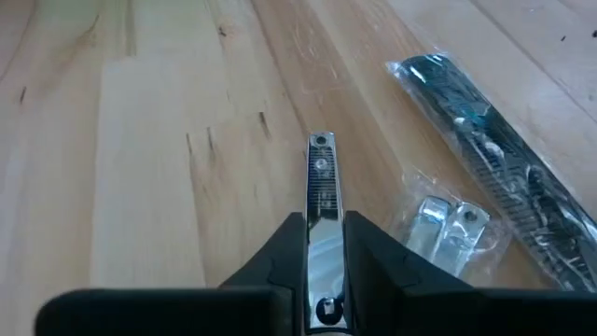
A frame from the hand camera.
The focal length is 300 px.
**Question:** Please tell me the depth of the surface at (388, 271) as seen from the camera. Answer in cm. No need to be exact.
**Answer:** 7 centimetres

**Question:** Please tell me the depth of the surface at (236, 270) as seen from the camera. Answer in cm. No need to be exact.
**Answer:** 9 centimetres

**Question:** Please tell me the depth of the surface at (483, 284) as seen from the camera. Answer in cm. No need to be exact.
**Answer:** 9 centimetres

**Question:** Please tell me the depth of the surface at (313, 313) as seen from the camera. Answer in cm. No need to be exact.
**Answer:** 8 centimetres

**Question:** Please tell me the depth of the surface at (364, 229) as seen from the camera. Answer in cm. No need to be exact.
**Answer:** 9 centimetres

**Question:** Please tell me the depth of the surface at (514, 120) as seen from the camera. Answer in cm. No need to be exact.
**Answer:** 11 centimetres

